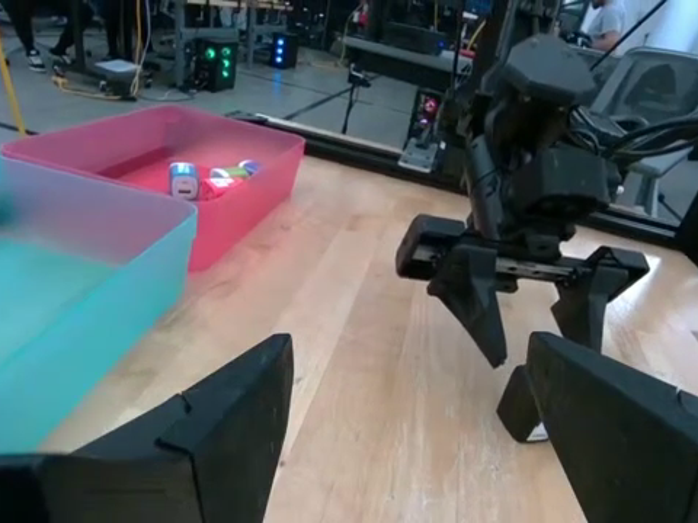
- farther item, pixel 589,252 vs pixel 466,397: pixel 589,252
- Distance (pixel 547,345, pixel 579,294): 11 in
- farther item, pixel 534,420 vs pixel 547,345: pixel 534,420
